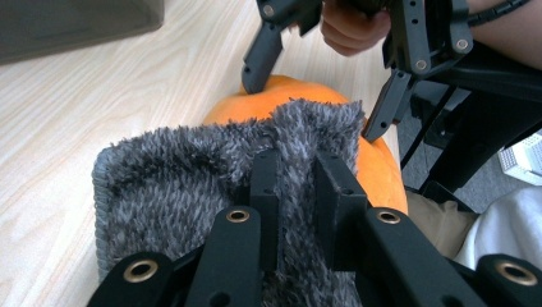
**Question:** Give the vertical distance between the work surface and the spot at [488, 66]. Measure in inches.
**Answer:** Its height is 2.2 in.

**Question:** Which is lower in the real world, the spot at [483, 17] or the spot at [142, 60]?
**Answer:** The spot at [142, 60] is lower.

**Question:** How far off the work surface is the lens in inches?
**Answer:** The camera is at 7.3 in.

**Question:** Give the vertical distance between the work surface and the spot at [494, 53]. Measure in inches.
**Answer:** Its height is 2.3 in.

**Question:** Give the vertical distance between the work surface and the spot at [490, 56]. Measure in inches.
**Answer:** It's 2.3 in up.

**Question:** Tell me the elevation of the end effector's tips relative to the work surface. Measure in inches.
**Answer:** The drop is 3.7 in.

